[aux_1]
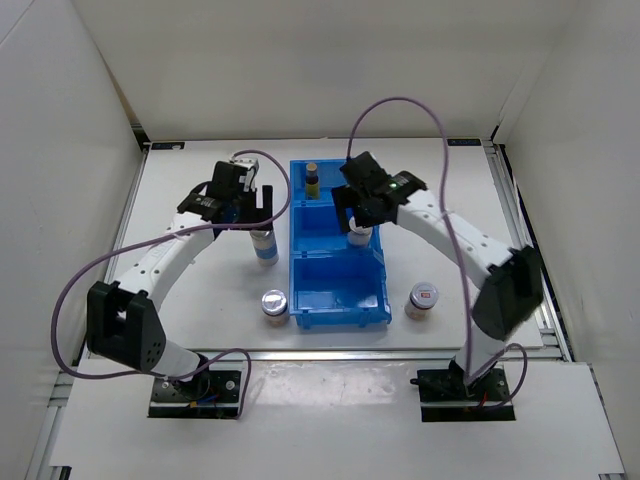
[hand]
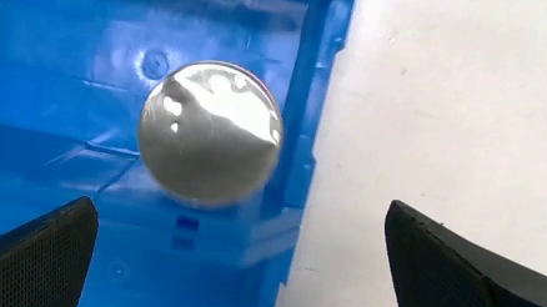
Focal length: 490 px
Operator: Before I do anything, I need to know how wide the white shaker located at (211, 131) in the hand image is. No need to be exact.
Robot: 6 cm
